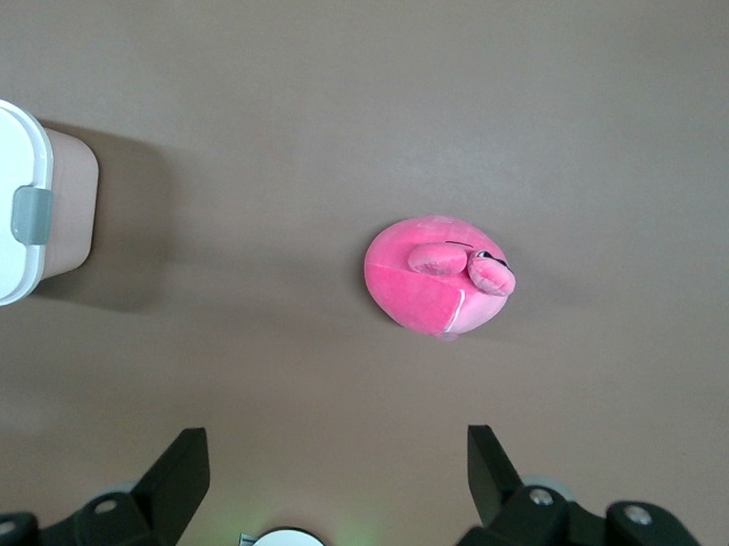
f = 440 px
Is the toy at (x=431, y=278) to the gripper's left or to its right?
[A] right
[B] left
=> [A] right
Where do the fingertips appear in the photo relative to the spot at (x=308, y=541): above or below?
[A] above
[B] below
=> [A] above
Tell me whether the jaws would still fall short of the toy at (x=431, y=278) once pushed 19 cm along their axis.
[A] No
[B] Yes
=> [B] Yes
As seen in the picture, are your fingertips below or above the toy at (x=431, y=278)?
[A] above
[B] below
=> [B] below
